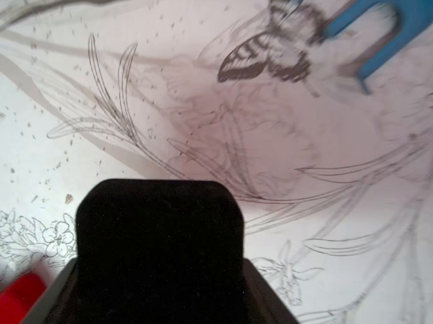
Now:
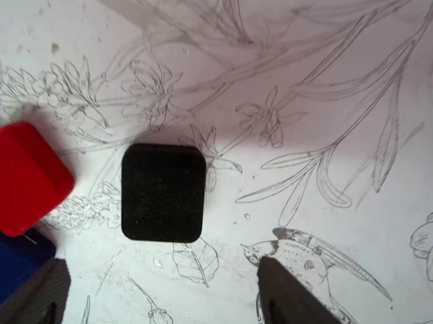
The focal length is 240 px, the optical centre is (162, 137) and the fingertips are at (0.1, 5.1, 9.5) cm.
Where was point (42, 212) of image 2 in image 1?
out of view
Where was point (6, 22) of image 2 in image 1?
[25, 174]
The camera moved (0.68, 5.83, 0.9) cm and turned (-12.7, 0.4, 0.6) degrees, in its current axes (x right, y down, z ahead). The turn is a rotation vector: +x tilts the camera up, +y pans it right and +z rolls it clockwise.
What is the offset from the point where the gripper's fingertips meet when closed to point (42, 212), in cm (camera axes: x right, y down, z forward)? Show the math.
Match in image 1: out of view, so can't triangulate
Estimated depth: about 15.7 cm
Right of the camera: about -7.8 cm
Down from the camera: about 4.6 cm
From the fingertips = (right, down, depth) - fingertips = (-7.8, 4.6, 15.7) - (0.1, 5.1, 9.5) = (-7.9, -0.5, 6.2) cm
Between the fingers? no
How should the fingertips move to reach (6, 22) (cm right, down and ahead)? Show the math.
Match in image 1: (25, 174)
Lens distortion: small, but non-square pixels can throw off triangulation
Estimated depth: about 15.8 cm
Right of the camera: about -10.3 cm
Down from the camera: about -7.0 cm
From the fingertips = (right, down, depth) - fingertips = (-10.3, -7.0, 15.8) - (0.1, 5.1, 9.5) = (-10.4, -12.1, 6.3) cm
Between the fingers? no
